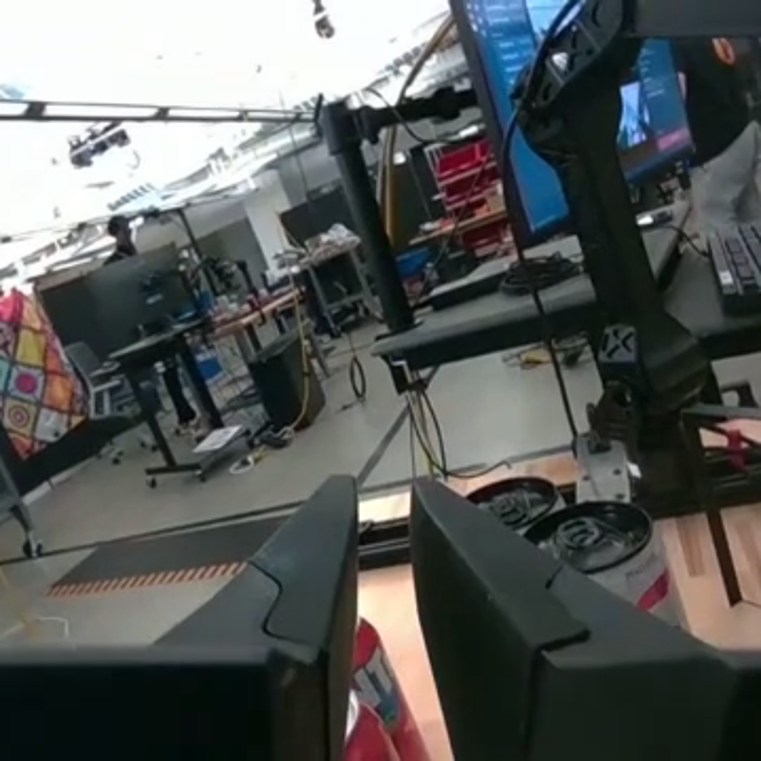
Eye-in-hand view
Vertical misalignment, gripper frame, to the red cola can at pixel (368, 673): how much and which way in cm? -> down 25.3
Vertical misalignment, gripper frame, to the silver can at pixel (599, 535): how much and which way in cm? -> down 9.9
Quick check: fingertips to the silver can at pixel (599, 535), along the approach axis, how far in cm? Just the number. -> 14.9
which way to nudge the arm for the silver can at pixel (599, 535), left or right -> right
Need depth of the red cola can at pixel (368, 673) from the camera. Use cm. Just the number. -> 42.0
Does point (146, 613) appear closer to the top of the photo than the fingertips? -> no
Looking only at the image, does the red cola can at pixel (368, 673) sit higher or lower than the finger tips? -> lower
